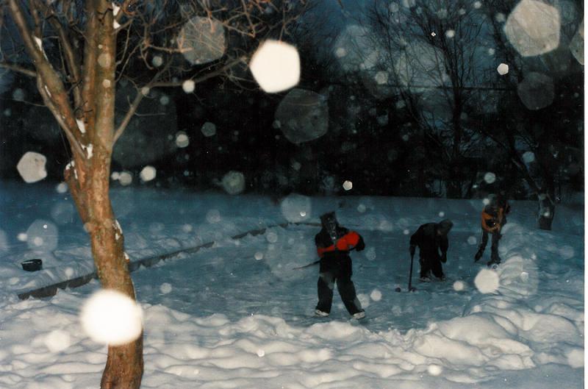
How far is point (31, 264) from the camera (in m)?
9.977
